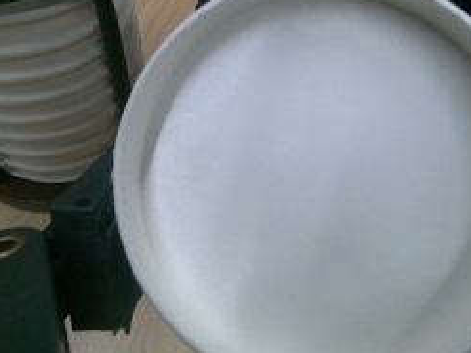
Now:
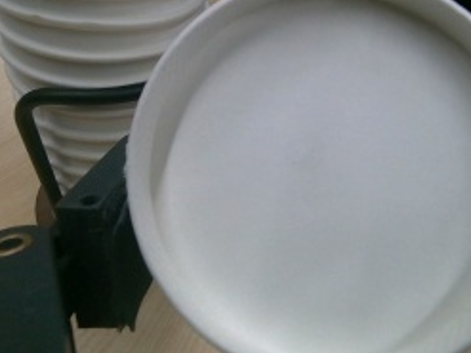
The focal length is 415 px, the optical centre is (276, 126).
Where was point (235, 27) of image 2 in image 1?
moved
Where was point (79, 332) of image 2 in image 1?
hidden
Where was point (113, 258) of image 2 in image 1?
on the gripper
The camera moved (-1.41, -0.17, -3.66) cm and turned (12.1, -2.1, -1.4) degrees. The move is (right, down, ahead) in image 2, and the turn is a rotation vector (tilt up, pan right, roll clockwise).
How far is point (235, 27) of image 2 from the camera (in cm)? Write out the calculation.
Same point in image 1: it moved, so can't triangulate
Depth ≈ 7.0 cm
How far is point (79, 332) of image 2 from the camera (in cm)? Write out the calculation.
Same point in image 1: hidden, so can't triangulate
Depth ≈ 21.1 cm
